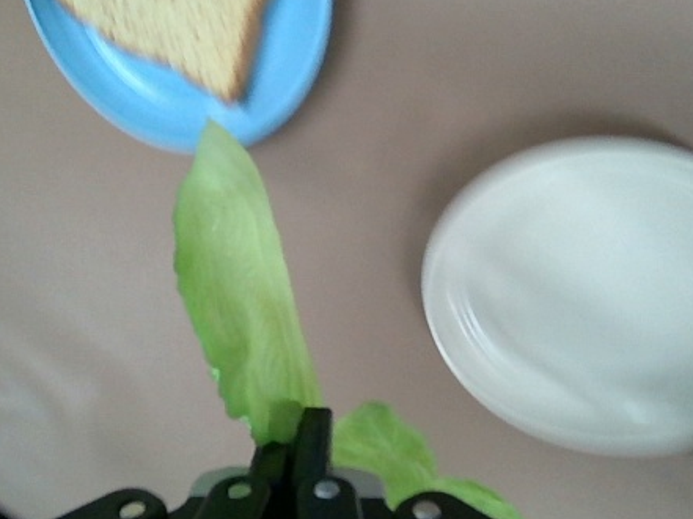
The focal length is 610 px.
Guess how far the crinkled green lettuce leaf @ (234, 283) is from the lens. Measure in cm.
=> 15.3
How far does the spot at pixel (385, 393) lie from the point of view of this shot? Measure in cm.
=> 48.8
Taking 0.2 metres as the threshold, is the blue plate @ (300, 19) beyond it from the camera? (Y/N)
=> Y
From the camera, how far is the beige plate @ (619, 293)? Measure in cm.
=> 36.8
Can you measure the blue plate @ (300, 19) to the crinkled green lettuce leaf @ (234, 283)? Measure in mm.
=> 229
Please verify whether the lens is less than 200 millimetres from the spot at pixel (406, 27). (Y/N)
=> N
